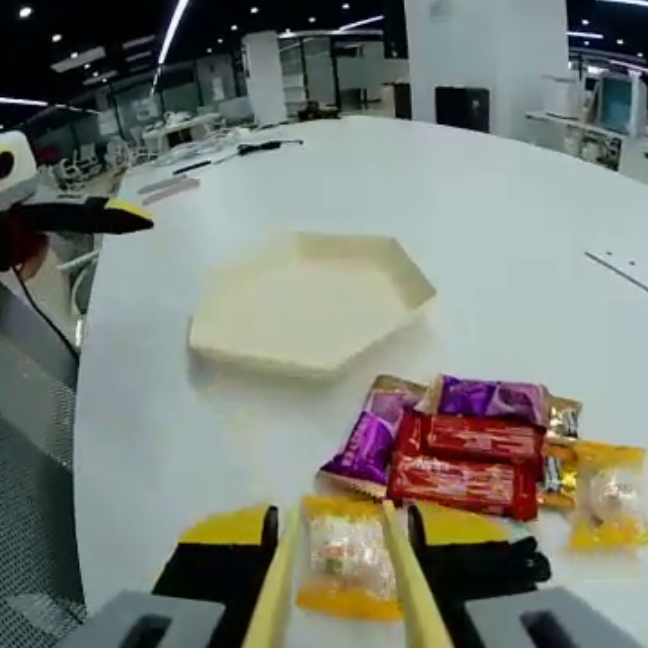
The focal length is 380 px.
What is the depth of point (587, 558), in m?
0.148
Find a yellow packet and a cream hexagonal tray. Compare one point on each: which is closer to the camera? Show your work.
Yellow packet: at (349, 580), depth ≈ 15.0 cm
Cream hexagonal tray: at (309, 300), depth ≈ 35.1 cm
Compare the depths: 15.0 < 35.1
Closer: yellow packet
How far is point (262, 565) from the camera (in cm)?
7.2
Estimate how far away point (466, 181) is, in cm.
63.8
